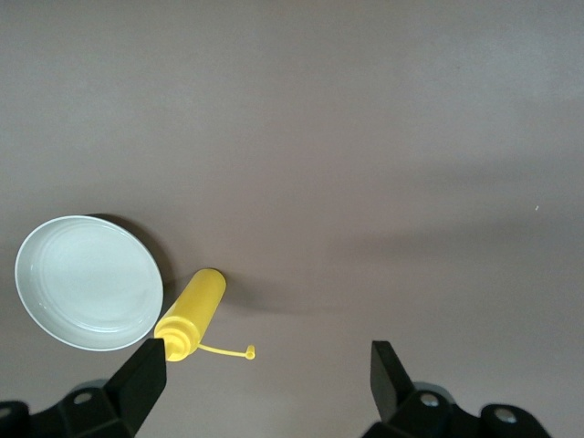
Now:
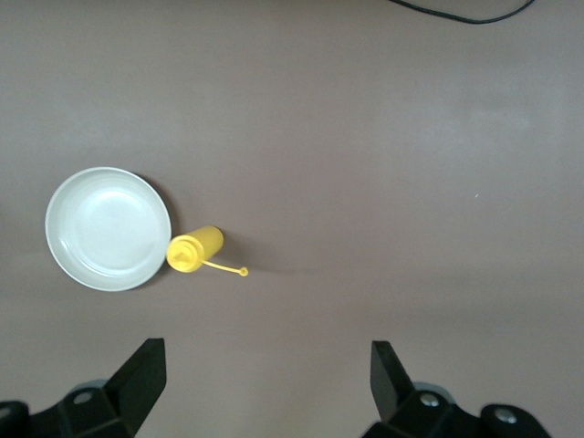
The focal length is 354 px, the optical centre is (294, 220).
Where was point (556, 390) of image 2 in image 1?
out of view
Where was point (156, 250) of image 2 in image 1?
[149, 301]
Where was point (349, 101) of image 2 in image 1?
[369, 99]
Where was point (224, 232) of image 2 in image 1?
[225, 274]
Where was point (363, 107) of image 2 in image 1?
[387, 105]
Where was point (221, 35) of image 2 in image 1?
[189, 23]
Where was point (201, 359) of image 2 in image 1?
[217, 405]
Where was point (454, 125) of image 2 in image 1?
[510, 118]
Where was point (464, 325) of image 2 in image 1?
[515, 353]
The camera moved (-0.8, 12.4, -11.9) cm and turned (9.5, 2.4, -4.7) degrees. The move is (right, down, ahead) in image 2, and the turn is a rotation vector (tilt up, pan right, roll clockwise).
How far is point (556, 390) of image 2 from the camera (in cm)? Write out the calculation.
Match in image 1: out of view, so can't triangulate
Depth by eye ≈ 61.6 cm
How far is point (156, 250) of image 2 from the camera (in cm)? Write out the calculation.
Match in image 1: (149, 301)
Lens distortion: small
With the camera's turn undone = (149, 301) rotated by (-9.5, -2.4, 4.7) degrees = (114, 354)
Disparity in y = 354 - 250 = 104 px
Pixels from centre = 354 - 220 = 134 px
Depth = (focal length * move down - pixels from centre * move ahead) / disparity = (354 * 12.4 - 134 * (-11.9)) / 104 = (4389.6 - (-1594.6)) / 104 = 5984.2 / 104 = 57.5 cm
